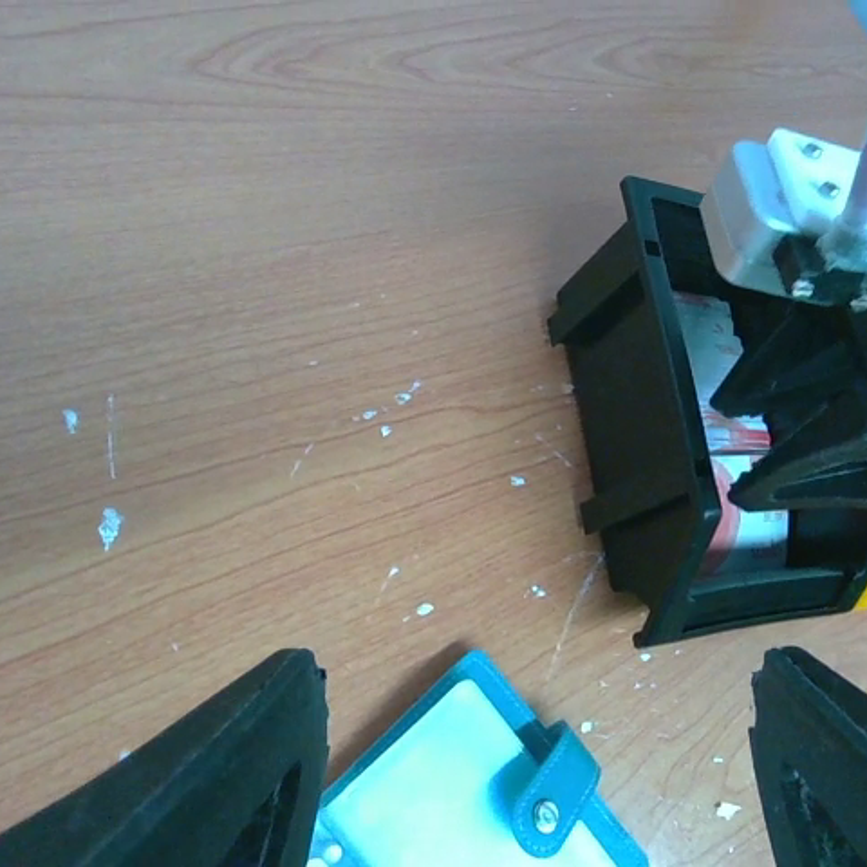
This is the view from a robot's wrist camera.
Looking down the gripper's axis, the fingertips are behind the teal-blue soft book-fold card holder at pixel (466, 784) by 0.092m.
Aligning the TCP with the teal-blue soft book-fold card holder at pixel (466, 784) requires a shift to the left.
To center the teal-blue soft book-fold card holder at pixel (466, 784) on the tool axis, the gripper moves 0.022m left and 0.131m down.
